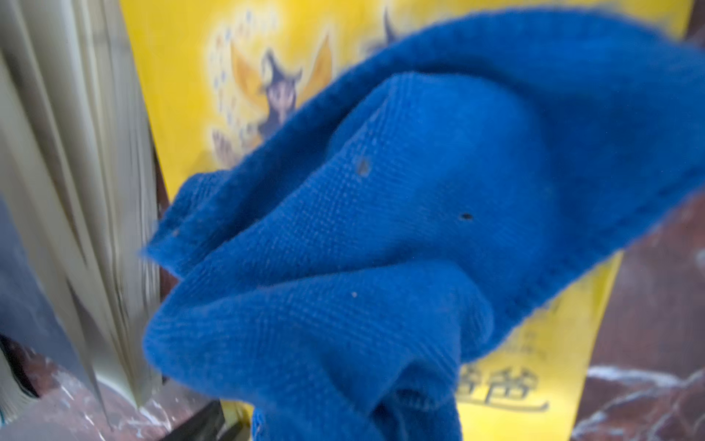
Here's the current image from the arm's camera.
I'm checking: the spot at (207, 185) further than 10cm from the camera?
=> no
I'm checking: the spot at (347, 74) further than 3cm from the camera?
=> yes
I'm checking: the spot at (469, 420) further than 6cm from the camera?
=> yes
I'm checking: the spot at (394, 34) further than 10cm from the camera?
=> no
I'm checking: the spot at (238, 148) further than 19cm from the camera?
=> no
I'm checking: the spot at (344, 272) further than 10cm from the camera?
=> no
